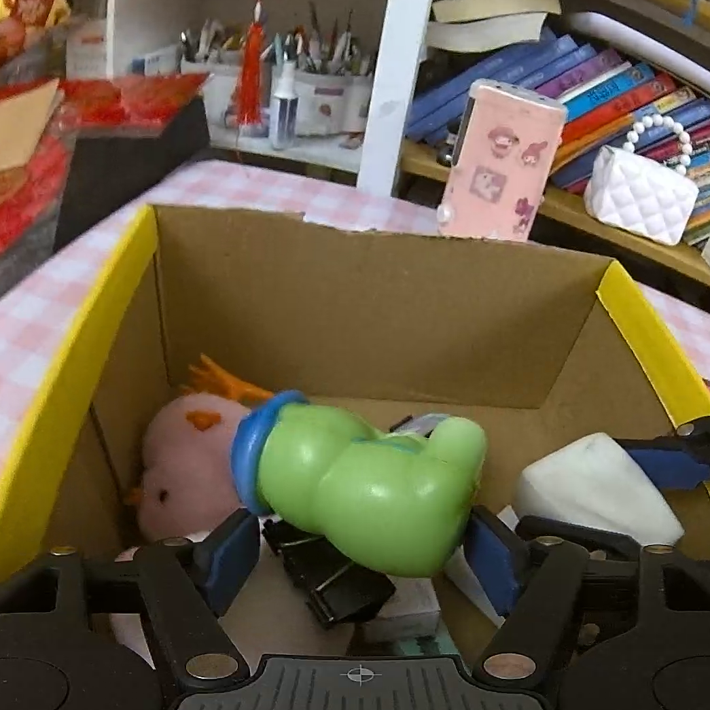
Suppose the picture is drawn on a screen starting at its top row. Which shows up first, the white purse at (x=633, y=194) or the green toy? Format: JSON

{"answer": "the white purse"}

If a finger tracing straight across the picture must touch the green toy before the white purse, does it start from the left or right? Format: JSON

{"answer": "left"}

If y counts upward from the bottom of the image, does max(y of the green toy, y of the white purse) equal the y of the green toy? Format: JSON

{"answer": "no"}

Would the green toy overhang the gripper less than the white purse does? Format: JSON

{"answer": "yes"}

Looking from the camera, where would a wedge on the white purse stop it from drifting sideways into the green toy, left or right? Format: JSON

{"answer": "left"}

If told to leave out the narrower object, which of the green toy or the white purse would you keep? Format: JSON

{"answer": "the white purse"}

